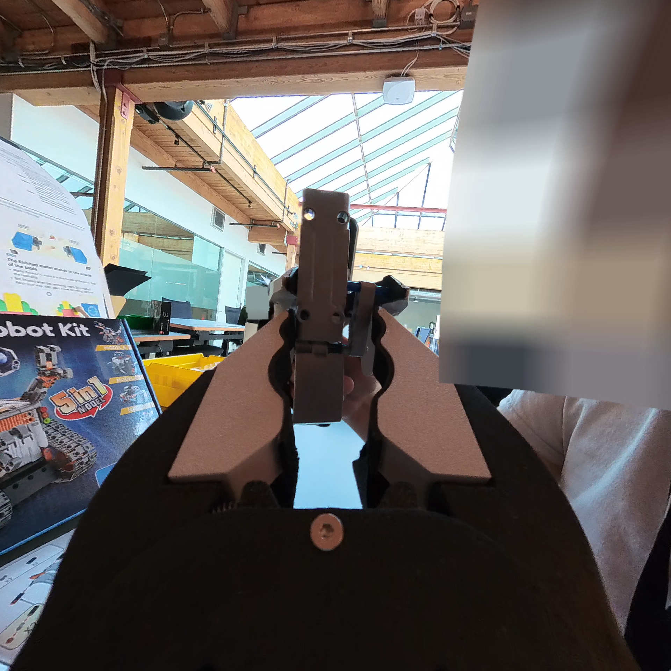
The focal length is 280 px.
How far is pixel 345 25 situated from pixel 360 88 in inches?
16.27

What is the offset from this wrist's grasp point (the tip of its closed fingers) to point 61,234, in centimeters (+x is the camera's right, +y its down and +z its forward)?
(-44.9, -15.1, 30.9)

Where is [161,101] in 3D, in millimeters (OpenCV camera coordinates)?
(-1715, -2317, 2783)

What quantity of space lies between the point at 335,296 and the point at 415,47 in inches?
112.97

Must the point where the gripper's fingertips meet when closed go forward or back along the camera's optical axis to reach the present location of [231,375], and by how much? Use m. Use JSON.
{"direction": "back", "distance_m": 0.062}

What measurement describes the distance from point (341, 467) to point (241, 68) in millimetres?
3203

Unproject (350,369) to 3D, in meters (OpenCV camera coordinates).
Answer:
(0.013, 0.029, 0.242)

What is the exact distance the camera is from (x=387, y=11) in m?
2.101

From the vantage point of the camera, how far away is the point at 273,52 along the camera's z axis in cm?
226.9

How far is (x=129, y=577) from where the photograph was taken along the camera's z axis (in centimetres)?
4.5

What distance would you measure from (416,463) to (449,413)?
0.020 meters

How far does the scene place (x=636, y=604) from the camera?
0.183 meters

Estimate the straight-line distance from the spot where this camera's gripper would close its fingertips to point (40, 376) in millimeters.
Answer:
347

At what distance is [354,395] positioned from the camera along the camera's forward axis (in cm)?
24.9

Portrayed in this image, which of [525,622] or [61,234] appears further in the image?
[61,234]

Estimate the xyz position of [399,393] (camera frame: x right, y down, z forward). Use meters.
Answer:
(0.019, 0.017, 0.084)

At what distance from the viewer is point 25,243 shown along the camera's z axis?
407 millimetres

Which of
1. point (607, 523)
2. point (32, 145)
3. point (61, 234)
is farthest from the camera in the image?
point (32, 145)

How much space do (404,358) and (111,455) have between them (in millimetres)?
376

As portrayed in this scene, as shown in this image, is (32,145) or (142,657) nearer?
(142,657)

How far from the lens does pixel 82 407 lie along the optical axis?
12.40 inches

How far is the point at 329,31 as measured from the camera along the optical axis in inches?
84.75

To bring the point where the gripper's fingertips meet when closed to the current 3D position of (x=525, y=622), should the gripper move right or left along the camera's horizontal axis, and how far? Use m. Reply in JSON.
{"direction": "right", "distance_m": 0.028}

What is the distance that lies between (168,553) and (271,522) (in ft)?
0.056

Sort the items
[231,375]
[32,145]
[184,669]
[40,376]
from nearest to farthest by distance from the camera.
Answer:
[184,669] < [231,375] < [40,376] < [32,145]

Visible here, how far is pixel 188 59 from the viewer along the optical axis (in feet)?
7.926

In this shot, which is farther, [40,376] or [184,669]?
[40,376]
